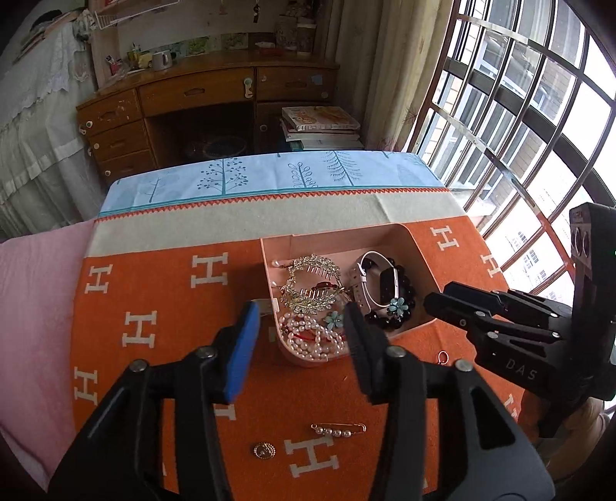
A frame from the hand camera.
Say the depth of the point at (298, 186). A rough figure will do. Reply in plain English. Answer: It's about 382 millimetres away.
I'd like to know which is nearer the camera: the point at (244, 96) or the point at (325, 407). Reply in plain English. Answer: The point at (325, 407) is closer.
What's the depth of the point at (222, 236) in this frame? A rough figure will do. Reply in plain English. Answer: The camera is 307 millimetres from the point at (222, 236).
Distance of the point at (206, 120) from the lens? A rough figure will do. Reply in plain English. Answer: 1088 millimetres, roughly.
